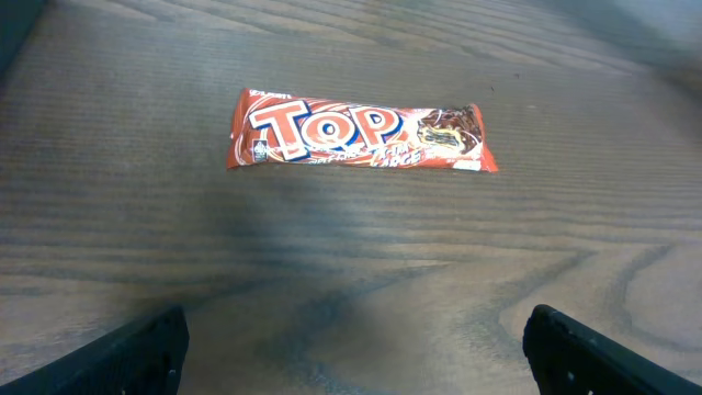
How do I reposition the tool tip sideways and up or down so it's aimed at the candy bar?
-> Right: 0.1 in / up: 0.4 in
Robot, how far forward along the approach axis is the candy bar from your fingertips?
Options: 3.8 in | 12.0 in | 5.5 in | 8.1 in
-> 5.5 in
